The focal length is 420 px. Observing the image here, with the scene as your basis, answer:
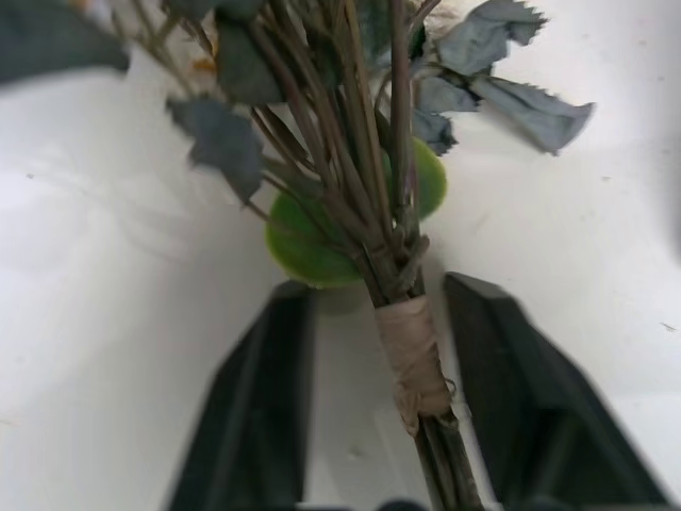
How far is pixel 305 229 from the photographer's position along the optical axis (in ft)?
0.321

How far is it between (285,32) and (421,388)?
0.259 ft

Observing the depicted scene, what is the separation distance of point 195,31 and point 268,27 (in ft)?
0.124

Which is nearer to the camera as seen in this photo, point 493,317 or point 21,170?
point 493,317

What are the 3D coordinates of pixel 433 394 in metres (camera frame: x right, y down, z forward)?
(0.020, 0.030, 0.091)

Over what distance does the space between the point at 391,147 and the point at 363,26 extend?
0.028 m

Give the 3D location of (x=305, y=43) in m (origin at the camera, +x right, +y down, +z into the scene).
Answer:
(-0.007, -0.043, 0.084)

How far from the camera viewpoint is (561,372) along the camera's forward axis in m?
0.071

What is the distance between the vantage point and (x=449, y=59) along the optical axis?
0.358ft

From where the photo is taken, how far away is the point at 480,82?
11.0 centimetres

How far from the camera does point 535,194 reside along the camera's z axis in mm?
113

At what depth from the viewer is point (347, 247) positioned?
9.3cm

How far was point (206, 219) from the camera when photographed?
0.114 meters

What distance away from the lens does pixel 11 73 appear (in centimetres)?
9.0

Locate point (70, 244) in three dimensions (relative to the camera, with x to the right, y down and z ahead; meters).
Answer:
(-0.074, -0.004, 0.113)

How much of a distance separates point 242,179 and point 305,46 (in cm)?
3.1

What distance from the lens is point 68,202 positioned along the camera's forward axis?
11.4 centimetres

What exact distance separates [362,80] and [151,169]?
2.58 inches

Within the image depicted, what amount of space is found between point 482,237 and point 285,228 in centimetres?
5.2

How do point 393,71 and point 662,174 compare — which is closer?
point 393,71

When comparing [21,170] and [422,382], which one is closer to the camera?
[422,382]
